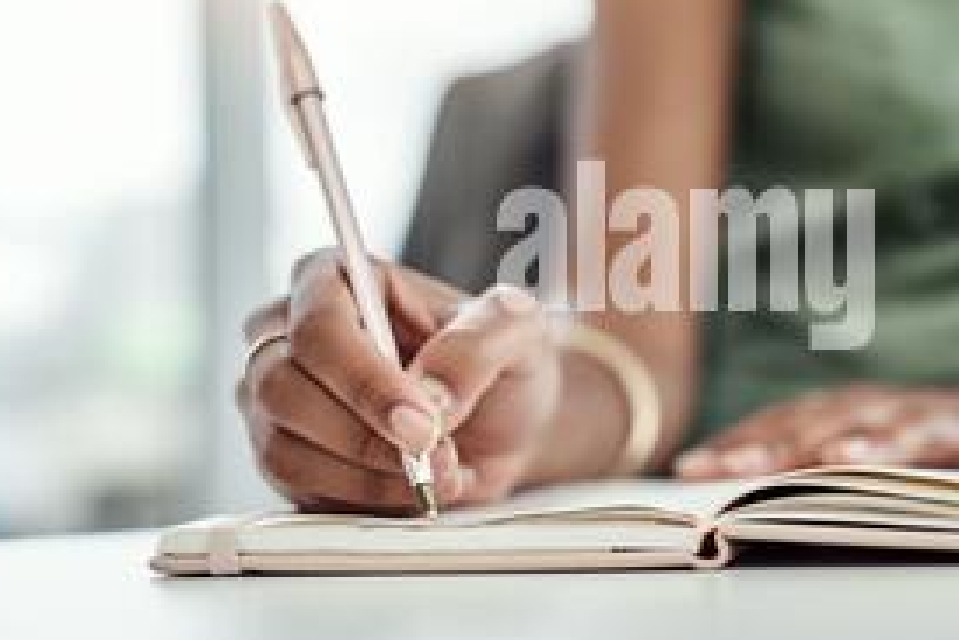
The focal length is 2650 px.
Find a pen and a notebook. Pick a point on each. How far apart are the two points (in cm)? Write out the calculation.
Pen: pixel (341, 211), depth: about 65.7 cm
Notebook: pixel (740, 529), depth: about 60.8 cm
Gap across the image: about 12.3 cm
Depth gap = 65.7 - 60.8 = 4.9 cm
Straight-line distance = sqrt(gap across the image^2 + depth gap^2) = sqrt(12.3^2 + 4.9^2) = 13.2 cm
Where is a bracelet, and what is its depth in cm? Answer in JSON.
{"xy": [628, 386], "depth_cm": 87.3}
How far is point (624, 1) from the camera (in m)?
1.008
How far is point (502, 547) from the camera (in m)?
0.611
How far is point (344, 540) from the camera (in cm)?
62.0
